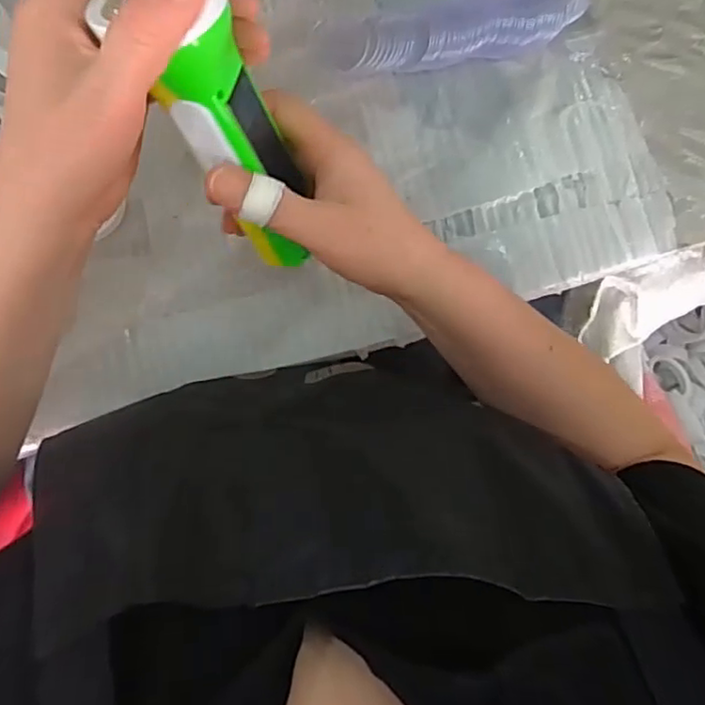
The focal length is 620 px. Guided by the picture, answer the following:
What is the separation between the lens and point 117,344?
392mm

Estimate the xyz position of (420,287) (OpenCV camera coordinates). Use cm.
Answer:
(3.6, -3.6, 32.1)

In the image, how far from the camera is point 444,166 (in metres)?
0.418

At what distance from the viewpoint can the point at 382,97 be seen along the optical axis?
406 millimetres

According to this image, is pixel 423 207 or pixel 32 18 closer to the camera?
pixel 32 18

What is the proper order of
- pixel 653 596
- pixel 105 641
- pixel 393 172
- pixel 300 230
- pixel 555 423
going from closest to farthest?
pixel 105 641
pixel 653 596
pixel 300 230
pixel 555 423
pixel 393 172

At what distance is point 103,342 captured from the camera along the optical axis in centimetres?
39.3

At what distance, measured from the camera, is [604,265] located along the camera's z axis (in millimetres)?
438

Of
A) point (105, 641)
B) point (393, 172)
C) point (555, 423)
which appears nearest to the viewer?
point (105, 641)

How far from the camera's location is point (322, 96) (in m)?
0.402

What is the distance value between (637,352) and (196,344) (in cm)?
38.0

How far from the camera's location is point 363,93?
1.320ft

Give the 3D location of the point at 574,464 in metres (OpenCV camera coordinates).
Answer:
(0.102, 0.048, 0.299)

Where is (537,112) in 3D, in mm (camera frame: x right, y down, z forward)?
(134, -174, 422)

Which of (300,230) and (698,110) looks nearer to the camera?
(300,230)

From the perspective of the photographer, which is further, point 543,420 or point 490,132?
point 490,132

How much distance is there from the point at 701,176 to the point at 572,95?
0.111 metres

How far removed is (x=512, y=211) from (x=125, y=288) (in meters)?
0.266

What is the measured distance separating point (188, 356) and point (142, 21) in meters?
0.238

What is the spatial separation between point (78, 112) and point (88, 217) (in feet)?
0.178

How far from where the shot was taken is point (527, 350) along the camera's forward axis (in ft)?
1.137

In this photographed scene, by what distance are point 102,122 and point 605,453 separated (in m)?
0.310

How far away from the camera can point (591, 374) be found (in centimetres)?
36.6
